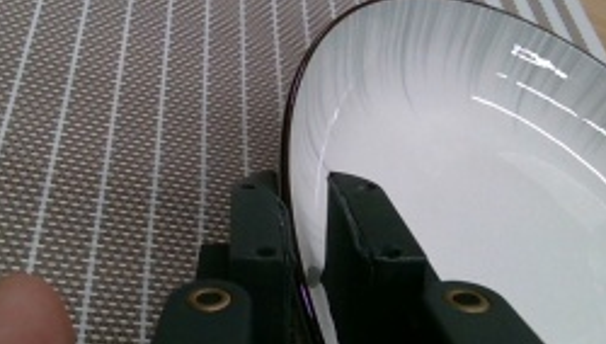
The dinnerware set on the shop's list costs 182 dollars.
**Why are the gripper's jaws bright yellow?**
The gripper's jaws aren't yellow; they're a dark, blackish colour.

**Between the point at (x=236, y=32) and the placemat at (x=44, y=117), which is nearer the lens?**
placemat at (x=44, y=117)

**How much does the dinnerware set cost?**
The dinnerware set costs 182 dollars.

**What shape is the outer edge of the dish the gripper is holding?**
Its outer edge is curved and rounded.

**If you measured straight from the point at (x=502, y=23) to the point at (x=505, y=110) with a ruler, what would you get? In mm, please. Number only.**
31

**depth of the plate at (x=519, y=178)
In mm, please. Number only.**
190

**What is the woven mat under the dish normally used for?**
Protecting the table during meals

